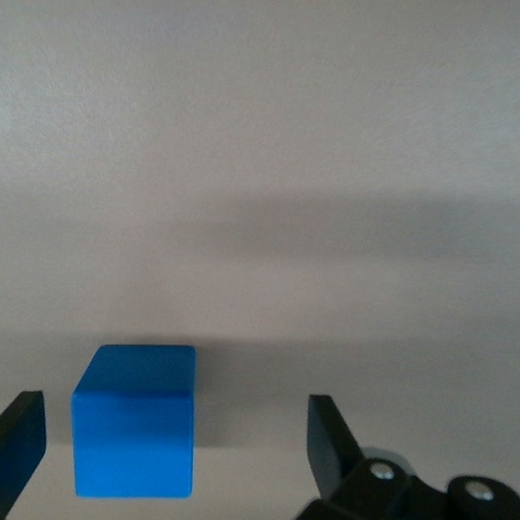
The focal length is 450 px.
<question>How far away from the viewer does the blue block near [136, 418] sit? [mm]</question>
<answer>177 mm</answer>
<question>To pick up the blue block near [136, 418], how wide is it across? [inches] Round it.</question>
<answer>2 in</answer>
